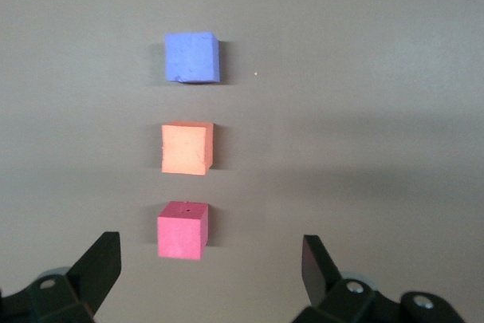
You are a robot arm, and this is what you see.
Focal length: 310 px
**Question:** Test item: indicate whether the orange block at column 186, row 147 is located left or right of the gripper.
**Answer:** Left

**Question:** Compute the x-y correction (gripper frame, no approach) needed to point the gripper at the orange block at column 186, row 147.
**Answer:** Left 47 mm, up 25 mm

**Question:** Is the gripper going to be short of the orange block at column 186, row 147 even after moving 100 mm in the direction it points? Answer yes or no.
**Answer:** Yes

